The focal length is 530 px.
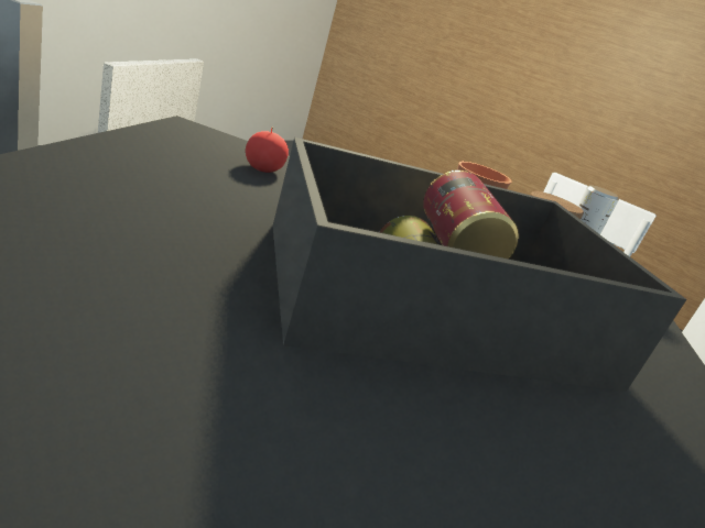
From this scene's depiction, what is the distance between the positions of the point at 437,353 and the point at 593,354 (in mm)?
168

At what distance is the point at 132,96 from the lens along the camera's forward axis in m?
2.182

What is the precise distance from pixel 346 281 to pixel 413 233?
17.6 centimetres

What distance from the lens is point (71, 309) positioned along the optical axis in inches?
16.97

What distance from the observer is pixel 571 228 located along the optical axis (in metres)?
0.696

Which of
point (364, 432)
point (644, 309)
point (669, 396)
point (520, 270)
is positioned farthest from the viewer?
point (669, 396)

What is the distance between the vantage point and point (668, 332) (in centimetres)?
76.3

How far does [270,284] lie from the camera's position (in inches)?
22.01

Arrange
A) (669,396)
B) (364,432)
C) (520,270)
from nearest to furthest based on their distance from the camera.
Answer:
(364,432) < (520,270) < (669,396)

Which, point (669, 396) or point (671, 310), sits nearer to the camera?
point (671, 310)

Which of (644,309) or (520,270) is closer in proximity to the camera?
(520,270)

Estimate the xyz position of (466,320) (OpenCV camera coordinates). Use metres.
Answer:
(0.106, 0.053, 0.492)

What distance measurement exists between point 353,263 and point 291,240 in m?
0.109

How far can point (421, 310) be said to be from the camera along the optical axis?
1.568 feet

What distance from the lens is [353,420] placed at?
0.412 metres

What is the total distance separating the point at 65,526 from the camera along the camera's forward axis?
0.278 metres

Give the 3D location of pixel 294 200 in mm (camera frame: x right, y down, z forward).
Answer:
(-60, -66, 555)

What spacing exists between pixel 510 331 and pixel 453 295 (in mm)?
78

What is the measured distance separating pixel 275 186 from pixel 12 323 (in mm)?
482

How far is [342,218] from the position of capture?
0.697m

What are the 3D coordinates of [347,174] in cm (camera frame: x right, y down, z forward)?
(-0.6, -11.3, 66.9)

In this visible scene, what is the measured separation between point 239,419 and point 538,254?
1.719ft
